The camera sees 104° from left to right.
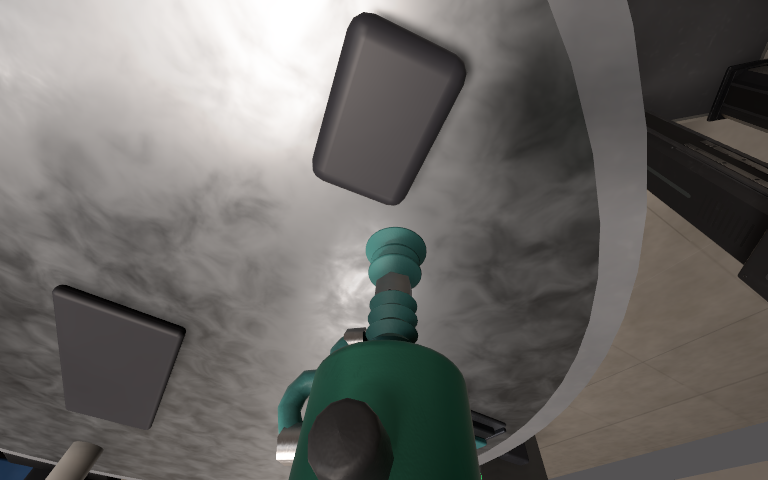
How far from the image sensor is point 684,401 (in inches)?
90.72

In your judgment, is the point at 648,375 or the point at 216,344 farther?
the point at 648,375

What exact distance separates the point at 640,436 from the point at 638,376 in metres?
1.11

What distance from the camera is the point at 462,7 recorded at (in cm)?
20.7

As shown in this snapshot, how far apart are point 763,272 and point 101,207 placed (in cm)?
83.9

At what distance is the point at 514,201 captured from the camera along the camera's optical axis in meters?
0.30

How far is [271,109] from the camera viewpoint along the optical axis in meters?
0.26

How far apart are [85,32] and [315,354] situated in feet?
1.45

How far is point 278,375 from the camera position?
535 mm

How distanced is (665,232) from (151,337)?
1904mm

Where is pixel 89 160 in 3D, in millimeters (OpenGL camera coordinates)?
(-287, 78, -297)

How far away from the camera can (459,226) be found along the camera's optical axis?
318mm

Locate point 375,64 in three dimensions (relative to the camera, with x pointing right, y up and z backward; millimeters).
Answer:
(-6, 118, -205)

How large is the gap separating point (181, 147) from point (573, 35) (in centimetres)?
33.3

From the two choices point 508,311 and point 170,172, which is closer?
point 170,172

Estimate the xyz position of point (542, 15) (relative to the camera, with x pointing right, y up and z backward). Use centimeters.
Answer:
(10.8, 15.3, -20.7)

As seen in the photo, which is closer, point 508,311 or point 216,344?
point 508,311

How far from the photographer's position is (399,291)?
97 mm

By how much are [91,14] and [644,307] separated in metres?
2.31

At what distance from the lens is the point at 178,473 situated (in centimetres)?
95.9

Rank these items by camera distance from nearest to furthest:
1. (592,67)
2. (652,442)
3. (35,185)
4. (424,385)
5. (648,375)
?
(424,385), (592,67), (35,185), (648,375), (652,442)

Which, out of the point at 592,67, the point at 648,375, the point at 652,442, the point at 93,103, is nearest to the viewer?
the point at 592,67

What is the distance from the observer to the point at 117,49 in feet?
0.77
